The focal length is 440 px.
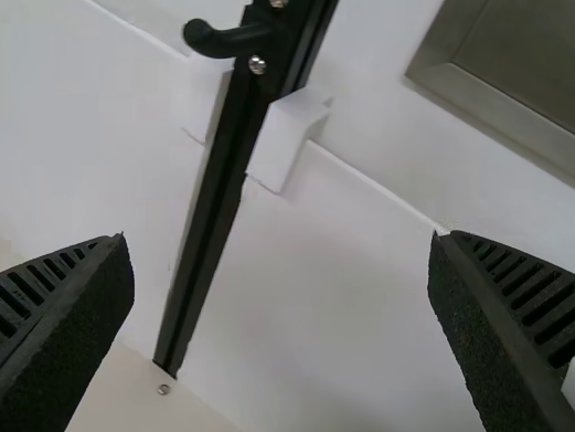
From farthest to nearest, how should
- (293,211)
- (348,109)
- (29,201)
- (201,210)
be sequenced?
(29,201) → (348,109) → (201,210) → (293,211)

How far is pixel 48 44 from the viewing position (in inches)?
15.38

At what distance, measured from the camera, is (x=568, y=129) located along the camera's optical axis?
14.05 inches

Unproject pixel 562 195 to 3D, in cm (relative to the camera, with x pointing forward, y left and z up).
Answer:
(38.4, -25.4, 1.9)

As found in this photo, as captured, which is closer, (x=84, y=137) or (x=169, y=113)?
(x=169, y=113)

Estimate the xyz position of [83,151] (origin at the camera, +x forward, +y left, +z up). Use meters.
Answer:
(0.439, 0.202, 0.063)

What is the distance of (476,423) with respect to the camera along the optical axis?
1.126 ft

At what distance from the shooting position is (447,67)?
1.248ft

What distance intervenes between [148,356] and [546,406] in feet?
1.878

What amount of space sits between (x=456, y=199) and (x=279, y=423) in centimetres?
31.6

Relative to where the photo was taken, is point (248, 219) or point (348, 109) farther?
point (348, 109)

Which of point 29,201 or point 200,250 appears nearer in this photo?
point 200,250

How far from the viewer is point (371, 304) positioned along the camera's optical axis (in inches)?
13.32

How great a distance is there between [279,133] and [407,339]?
18.8cm

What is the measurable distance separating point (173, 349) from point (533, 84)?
47.2 cm

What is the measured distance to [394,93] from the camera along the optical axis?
415 millimetres

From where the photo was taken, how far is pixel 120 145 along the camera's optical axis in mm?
402

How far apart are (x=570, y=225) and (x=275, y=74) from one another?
1.031 ft

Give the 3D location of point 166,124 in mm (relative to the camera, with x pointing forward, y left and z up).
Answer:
(357, 98, 74)

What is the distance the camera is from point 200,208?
38.5 cm

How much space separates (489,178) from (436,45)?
0.135 m

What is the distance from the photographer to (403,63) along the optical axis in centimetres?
39.8

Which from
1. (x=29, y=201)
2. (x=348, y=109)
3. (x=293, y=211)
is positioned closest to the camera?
(x=293, y=211)
